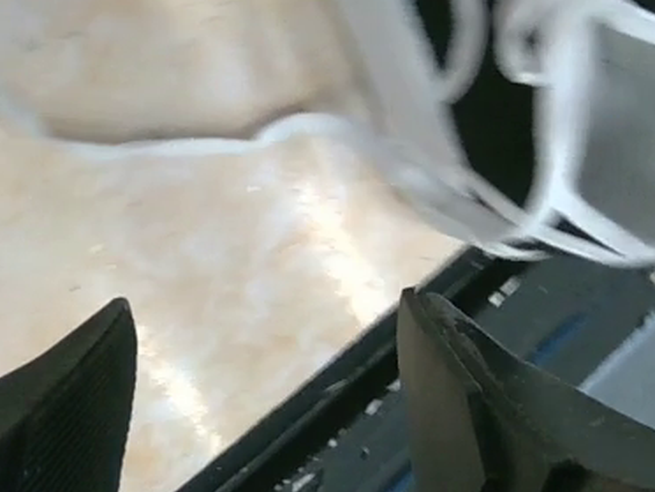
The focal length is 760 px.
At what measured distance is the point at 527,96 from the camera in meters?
0.21

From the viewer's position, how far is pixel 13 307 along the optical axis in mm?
219

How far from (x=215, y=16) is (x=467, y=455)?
153mm

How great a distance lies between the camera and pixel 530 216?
23.1 centimetres

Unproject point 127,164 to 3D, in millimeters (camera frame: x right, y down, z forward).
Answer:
(-59, -24, 219)

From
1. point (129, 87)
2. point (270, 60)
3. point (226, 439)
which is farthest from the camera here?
point (226, 439)

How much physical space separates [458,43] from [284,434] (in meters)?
0.18

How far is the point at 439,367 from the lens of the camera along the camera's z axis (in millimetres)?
122

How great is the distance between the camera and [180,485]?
0.30 metres

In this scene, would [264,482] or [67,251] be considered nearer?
[67,251]

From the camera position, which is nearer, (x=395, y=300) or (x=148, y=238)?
(x=148, y=238)

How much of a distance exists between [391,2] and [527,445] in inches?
5.90

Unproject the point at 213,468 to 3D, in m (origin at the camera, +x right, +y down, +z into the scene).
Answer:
(-0.046, 0.088, 0.306)

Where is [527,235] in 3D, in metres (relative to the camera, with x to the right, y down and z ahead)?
(0.062, -0.004, 0.240)

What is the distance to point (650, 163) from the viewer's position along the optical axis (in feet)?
0.84

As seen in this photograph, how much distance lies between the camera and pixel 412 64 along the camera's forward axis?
8.65 inches

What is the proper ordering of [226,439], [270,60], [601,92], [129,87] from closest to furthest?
[129,87] < [270,60] < [601,92] < [226,439]

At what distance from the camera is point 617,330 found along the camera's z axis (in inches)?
17.38

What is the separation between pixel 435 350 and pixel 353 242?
168 mm

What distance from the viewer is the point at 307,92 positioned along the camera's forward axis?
24.6 cm

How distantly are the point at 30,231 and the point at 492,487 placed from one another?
0.16m

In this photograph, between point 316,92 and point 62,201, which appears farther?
point 316,92

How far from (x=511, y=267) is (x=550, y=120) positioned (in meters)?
0.17
